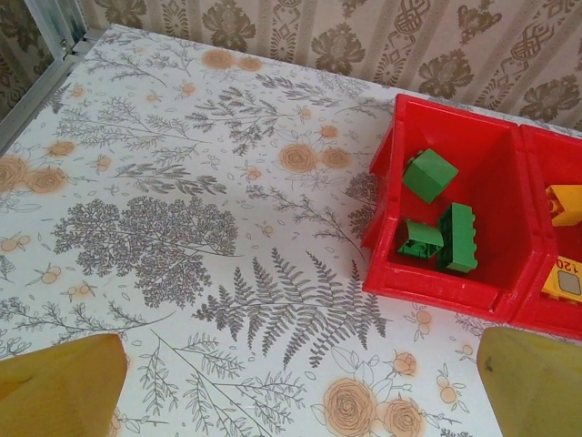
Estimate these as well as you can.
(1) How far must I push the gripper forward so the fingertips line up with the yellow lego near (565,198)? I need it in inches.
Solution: 10.2
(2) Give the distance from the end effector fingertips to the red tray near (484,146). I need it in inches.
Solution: 13.0
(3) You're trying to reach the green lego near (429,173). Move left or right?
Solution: right
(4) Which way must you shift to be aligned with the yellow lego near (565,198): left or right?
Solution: right
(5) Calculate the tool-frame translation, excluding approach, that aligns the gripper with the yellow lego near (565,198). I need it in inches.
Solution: right: 10.6; down: 2.5
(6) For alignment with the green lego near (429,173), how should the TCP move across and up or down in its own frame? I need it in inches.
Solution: right: 5.1; down: 1.5
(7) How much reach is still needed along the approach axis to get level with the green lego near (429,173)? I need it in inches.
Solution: 10.3
